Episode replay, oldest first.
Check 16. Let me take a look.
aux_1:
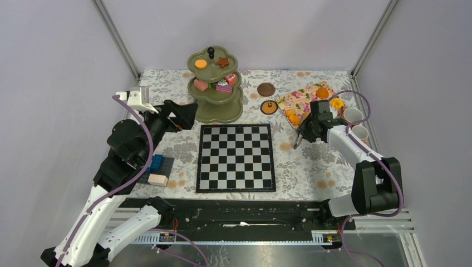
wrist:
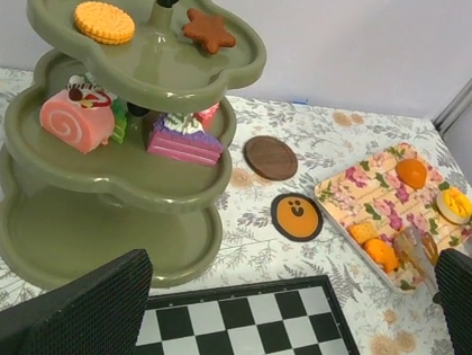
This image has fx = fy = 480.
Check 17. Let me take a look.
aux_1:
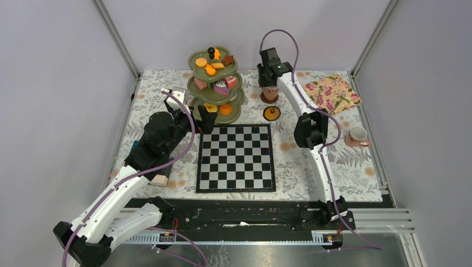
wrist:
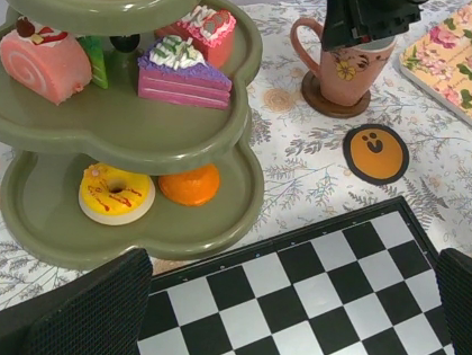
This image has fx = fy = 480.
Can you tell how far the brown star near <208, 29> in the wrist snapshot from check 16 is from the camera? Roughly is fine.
0.46 m
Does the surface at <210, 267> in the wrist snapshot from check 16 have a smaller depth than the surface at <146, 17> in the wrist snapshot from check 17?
No
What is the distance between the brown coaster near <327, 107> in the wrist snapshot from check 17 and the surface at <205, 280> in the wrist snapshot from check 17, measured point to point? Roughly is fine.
0.27 m
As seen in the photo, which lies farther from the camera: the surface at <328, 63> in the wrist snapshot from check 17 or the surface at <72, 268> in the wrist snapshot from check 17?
The surface at <328, 63> in the wrist snapshot from check 17
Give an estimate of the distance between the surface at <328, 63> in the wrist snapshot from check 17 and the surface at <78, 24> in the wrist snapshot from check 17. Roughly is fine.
0.33 m
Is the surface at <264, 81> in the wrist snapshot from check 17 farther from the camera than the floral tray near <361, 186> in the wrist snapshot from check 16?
No
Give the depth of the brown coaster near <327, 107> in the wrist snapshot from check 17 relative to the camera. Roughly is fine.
0.59 m
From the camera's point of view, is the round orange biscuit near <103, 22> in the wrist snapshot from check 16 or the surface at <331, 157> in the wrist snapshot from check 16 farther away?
The surface at <331, 157> in the wrist snapshot from check 16
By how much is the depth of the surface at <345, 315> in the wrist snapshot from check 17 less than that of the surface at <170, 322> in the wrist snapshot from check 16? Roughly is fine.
0.09 m
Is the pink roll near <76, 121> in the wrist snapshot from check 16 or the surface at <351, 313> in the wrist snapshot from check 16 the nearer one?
The pink roll near <76, 121> in the wrist snapshot from check 16
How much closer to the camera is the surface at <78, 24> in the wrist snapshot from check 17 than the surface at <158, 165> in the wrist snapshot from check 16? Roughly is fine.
0.22 m
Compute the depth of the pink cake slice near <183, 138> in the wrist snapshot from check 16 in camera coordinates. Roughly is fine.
0.50 m
